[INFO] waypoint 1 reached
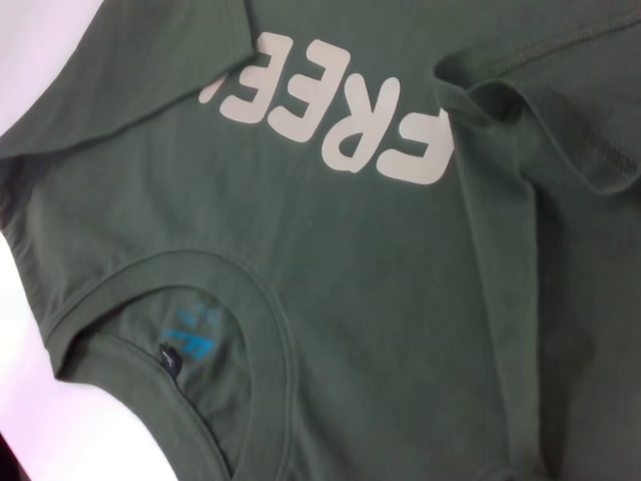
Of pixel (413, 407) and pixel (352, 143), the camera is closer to pixel (413, 407).
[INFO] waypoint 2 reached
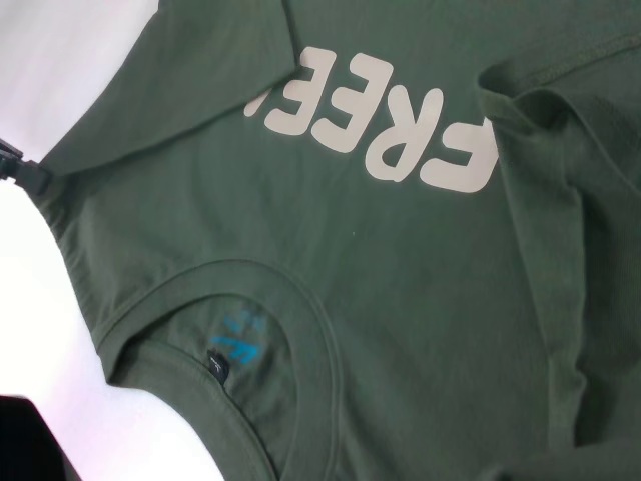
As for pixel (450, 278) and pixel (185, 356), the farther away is pixel (185, 356).
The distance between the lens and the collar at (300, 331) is 305 millimeters.
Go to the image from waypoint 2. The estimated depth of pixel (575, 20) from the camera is 277 millimeters.
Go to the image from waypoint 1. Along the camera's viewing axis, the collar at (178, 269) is 338 millimeters out.
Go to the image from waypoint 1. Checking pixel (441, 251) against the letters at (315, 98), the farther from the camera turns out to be the letters at (315, 98).
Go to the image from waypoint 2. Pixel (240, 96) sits 397 millimeters from the camera.
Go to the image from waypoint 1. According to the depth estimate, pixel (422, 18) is 308 millimeters from the camera.
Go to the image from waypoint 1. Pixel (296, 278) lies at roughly 297 millimeters from the camera.
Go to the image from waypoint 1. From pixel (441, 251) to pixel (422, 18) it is 126 millimeters.
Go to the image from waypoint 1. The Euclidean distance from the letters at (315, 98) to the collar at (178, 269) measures 120 millimeters.
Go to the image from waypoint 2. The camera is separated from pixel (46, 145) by 532 millimeters.
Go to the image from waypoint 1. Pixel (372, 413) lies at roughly 254 millimeters from the camera.
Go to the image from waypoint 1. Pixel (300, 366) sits 278 millimeters from the camera.
